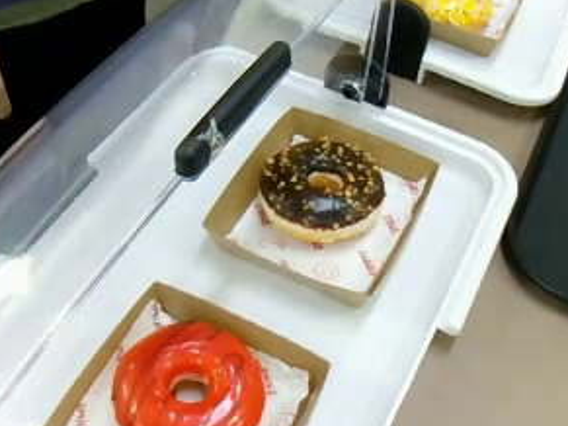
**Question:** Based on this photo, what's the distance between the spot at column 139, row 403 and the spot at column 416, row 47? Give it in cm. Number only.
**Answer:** 40.9

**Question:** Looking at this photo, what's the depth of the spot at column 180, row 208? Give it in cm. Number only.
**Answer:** 53.9

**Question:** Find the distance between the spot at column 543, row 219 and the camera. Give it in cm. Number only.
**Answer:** 55.5

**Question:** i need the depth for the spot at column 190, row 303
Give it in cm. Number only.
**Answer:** 45.7

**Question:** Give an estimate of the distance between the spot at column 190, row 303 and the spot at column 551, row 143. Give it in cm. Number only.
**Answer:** 36.5

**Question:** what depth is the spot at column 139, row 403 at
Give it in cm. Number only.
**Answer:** 39.8

